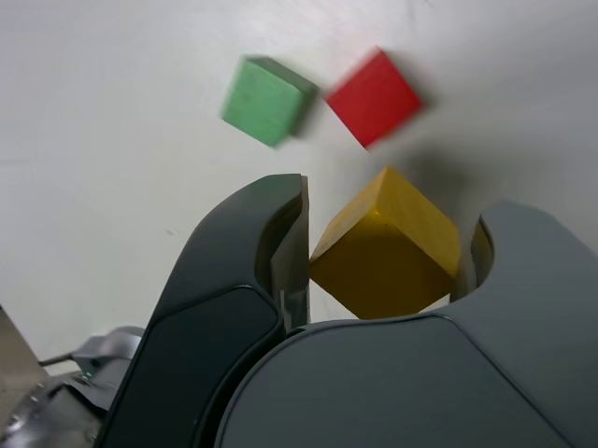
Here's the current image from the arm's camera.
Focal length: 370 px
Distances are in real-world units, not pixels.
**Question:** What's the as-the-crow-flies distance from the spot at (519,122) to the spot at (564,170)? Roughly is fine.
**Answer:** Approximately 0.04 meters

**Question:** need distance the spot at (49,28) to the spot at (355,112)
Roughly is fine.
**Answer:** Approximately 0.24 meters

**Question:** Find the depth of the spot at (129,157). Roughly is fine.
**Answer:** Approximately 0.30 meters

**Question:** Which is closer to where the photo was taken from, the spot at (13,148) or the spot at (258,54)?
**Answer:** The spot at (258,54)

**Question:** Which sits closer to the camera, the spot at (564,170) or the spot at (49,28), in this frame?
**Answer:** The spot at (564,170)

